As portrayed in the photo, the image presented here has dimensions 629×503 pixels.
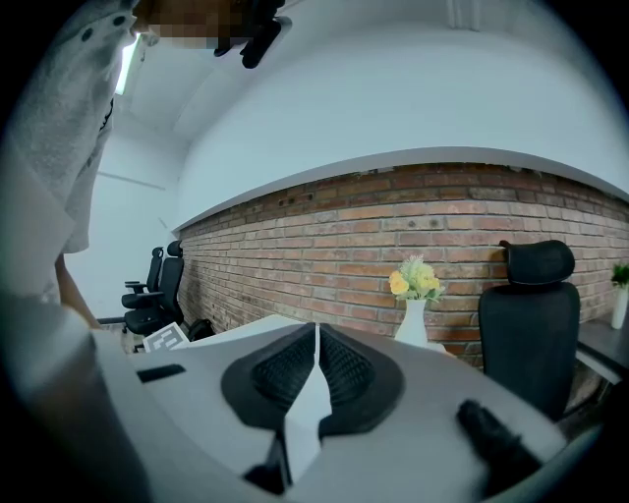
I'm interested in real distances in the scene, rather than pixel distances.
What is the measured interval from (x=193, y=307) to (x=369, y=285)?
6.780 ft

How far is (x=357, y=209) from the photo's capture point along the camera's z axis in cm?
61.5

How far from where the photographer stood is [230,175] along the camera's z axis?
89.3 cm

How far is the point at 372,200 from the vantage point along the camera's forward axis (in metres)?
0.583

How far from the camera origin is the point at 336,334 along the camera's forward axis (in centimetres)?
8.8

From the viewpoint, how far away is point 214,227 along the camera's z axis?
1234mm

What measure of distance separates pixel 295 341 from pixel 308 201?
0.724 meters

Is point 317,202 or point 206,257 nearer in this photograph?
point 317,202

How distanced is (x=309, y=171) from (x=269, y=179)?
8.80 inches

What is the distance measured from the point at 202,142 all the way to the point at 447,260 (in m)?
2.698

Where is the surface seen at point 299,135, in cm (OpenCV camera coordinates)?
(-8.2, -56.9, 61.8)

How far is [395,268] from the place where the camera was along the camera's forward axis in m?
0.526

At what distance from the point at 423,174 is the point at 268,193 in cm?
76.9

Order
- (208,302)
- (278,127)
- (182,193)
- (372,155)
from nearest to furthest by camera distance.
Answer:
1. (372,155)
2. (278,127)
3. (208,302)
4. (182,193)

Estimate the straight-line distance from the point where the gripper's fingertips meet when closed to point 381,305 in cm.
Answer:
53.2

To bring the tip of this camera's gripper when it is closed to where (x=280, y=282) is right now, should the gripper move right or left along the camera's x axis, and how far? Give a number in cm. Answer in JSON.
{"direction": "left", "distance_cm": 18.6}

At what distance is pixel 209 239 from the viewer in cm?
127.4

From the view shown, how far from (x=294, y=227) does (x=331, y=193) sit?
25.9 cm

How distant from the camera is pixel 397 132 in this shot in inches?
16.08

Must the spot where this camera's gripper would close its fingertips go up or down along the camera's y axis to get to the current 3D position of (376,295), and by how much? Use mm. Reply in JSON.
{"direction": "down", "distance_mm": 121}

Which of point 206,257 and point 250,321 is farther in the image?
point 206,257

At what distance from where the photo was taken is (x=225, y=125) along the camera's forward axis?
112.4 centimetres

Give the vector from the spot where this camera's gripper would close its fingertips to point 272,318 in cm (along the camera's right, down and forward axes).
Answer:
(-21.9, 30.2, 61.8)

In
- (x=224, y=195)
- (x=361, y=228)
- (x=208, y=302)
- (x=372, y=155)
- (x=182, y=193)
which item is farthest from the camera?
(x=182, y=193)

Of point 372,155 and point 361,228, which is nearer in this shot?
point 372,155

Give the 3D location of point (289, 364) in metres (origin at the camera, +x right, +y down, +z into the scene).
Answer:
(-0.016, 0.067, 0.075)

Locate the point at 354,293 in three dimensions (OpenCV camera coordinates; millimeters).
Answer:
(160, 175, 596)
